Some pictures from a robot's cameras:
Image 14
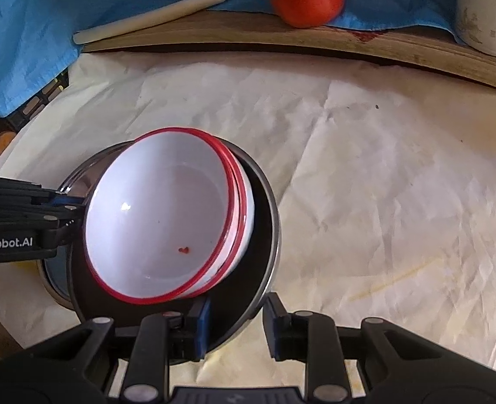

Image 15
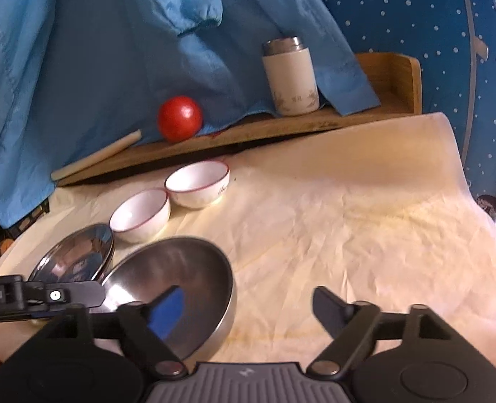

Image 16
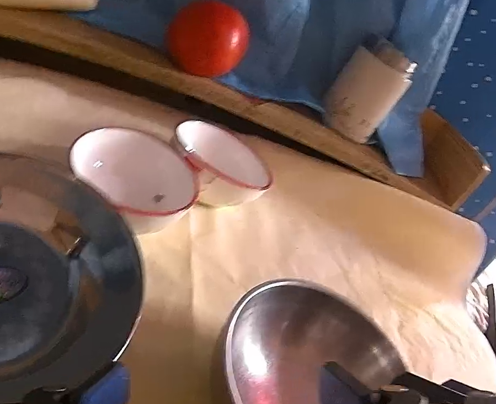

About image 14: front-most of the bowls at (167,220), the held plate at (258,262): held plate
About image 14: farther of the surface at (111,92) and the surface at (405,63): surface at (111,92)
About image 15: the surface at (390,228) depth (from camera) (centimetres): 22.4
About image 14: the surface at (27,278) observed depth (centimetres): 25.8
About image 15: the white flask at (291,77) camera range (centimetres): 32.0
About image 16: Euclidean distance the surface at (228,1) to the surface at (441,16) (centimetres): 22.1
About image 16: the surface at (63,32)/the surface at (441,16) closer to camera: surface at (63,32)
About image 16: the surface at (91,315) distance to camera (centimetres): 17.5
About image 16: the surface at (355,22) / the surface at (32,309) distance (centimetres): 39.2
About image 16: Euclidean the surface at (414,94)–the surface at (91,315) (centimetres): 41.8
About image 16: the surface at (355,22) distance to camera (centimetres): 39.6
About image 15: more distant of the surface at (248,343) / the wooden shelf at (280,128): wooden shelf at (280,128)
